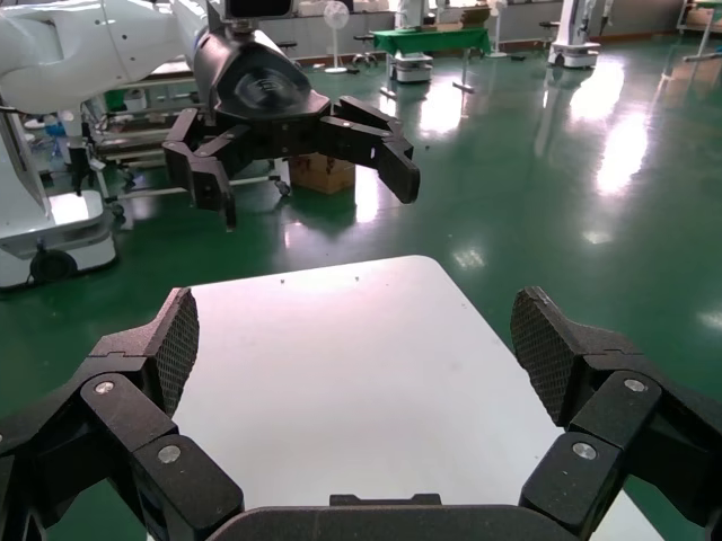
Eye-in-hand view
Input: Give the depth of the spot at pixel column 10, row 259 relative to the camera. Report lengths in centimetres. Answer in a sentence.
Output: Measured from the camera, the spot at pixel column 10, row 259 is 210.6 centimetres away.
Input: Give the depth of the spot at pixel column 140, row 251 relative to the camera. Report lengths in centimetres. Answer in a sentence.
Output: Measured from the camera, the spot at pixel column 140, row 251 is 246.5 centimetres away.
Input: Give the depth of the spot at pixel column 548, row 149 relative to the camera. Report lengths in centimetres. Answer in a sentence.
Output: Measured from the camera, the spot at pixel column 548, row 149 is 361.3 centimetres away.
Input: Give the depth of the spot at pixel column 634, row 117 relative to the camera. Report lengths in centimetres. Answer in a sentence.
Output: Measured from the camera, the spot at pixel column 634, row 117 is 420.5 centimetres away.
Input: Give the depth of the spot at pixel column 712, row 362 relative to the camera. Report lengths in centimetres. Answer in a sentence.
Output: Measured from the camera, the spot at pixel column 712, row 362 is 184.2 centimetres away.
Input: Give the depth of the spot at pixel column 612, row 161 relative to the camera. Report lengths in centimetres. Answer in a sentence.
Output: Measured from the camera, the spot at pixel column 612, row 161 is 341.5 centimetres away.
